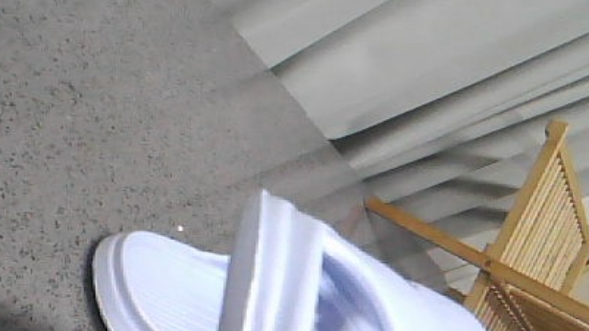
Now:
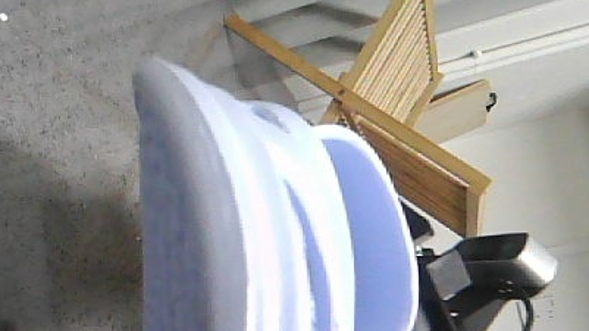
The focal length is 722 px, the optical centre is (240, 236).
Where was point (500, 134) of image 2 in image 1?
out of view
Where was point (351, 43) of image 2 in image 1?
[493, 213]
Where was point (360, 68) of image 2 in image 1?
[506, 237]
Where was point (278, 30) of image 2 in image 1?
[417, 207]
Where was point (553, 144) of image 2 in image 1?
out of view
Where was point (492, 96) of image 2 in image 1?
out of view
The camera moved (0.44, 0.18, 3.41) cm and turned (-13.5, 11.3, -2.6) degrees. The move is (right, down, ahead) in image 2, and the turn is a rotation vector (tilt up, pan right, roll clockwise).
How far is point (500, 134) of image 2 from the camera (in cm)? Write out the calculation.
In image 1: out of view, so can't triangulate
Depth ≈ 175.6 cm
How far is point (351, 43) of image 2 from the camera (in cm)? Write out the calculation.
In image 1: (493, 213)
Lens distortion: small
Without the rotation = (493, 213) rotated by (13.5, -11.3, 2.6) degrees = (351, 51)
Disparity in y = 51 - 43 = 8 px, too small to triangulate
Depth ≈ 119.4 cm
